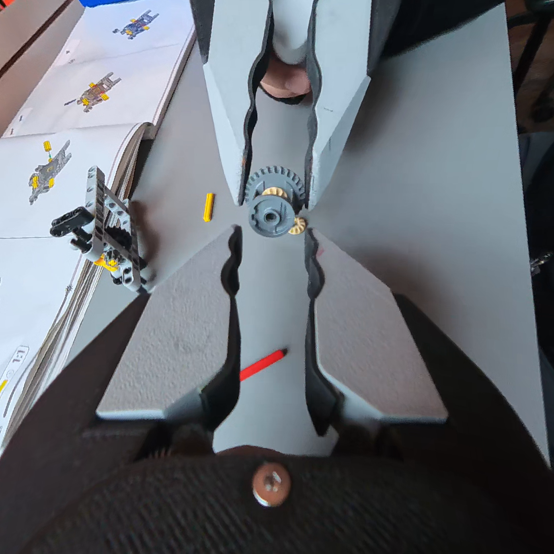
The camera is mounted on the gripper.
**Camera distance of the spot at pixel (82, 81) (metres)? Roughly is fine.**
0.34

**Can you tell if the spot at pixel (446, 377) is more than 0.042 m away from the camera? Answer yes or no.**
yes

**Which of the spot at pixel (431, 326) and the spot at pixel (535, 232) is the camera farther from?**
spot at pixel (535, 232)

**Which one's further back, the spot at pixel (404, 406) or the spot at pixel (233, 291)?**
spot at pixel (233, 291)

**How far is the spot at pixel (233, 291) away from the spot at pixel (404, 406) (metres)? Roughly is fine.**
0.06

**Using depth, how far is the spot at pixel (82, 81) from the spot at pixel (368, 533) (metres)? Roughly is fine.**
0.45

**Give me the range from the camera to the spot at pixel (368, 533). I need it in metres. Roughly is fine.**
0.05

